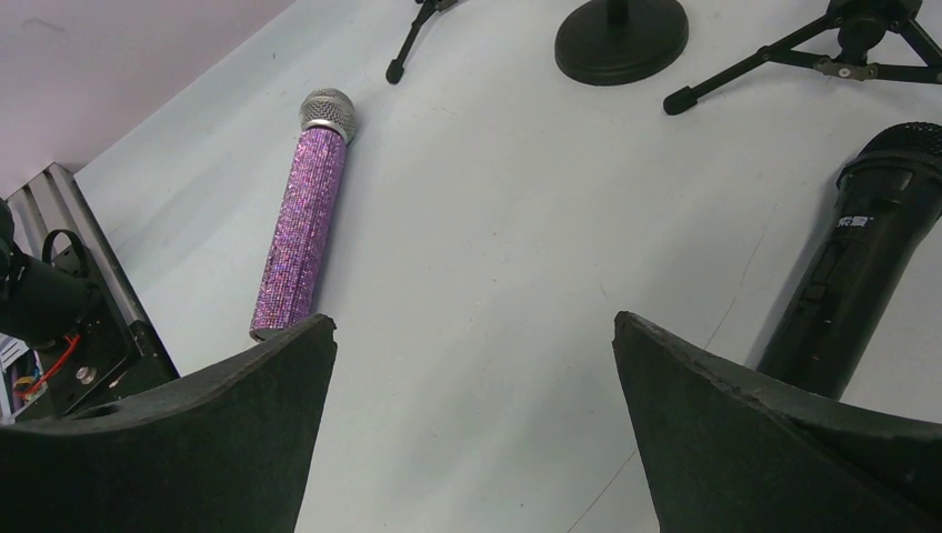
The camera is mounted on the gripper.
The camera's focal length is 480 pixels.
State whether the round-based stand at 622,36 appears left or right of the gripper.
right

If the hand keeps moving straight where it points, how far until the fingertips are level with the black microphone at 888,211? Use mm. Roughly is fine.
86 mm

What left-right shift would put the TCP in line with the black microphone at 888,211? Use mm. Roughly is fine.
202 mm right

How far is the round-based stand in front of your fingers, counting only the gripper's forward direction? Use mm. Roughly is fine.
316 mm

